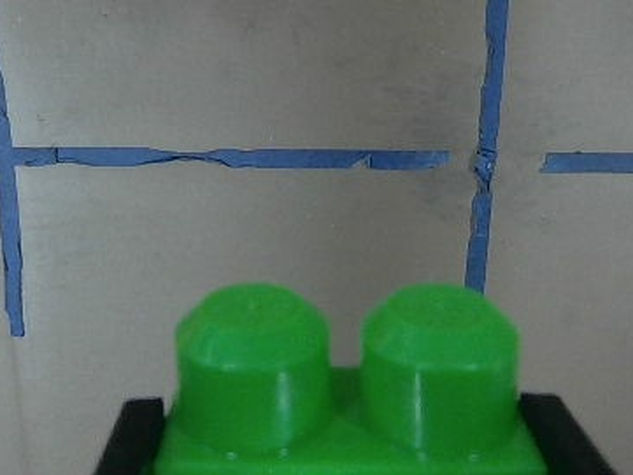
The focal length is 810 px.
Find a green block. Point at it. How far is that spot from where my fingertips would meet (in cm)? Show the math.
Where the fingertips would meet: at (339, 435), depth ≈ 16.0 cm
Green block: at (398, 456), depth ≈ 12.7 cm
Ahead = object depth − fingertip depth = 12.7 − 16.0 = -3.3 cm
Right of the fingertips ≈ 0.7 cm
Down from the fingertips ≈ -0.9 cm
Total distance = √(ahead² + right² + down²) = √((-3.3)² + 0.7² + (-0.9)²) = 3.5 cm
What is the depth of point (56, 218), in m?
0.410
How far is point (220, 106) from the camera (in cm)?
38.9
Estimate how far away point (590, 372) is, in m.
0.428
